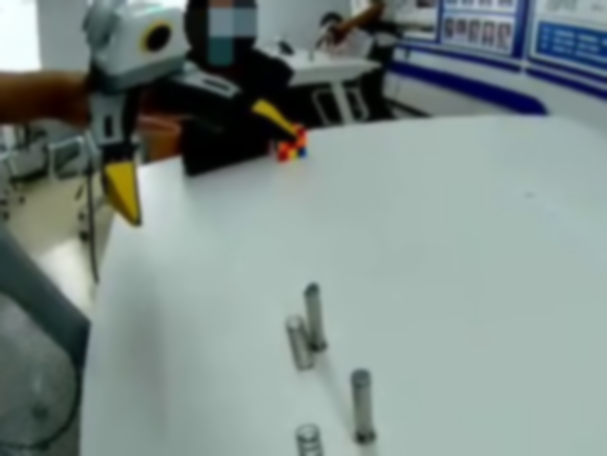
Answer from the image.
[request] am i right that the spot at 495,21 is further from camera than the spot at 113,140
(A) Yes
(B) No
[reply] (A) Yes
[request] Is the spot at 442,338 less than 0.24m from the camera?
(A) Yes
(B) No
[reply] (B) No
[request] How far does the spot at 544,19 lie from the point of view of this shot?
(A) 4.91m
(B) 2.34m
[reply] (B) 2.34m
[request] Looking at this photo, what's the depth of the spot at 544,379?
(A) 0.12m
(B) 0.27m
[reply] (B) 0.27m
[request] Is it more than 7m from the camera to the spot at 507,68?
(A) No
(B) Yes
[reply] (A) No
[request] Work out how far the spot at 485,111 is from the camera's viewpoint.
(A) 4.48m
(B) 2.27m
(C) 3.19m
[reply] (C) 3.19m
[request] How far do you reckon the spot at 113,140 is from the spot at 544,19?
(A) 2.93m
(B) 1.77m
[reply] (A) 2.93m
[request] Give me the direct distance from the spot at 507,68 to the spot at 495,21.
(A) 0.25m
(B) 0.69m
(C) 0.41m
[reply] (C) 0.41m
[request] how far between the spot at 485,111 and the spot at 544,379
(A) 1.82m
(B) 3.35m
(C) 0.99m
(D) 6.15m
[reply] (B) 3.35m
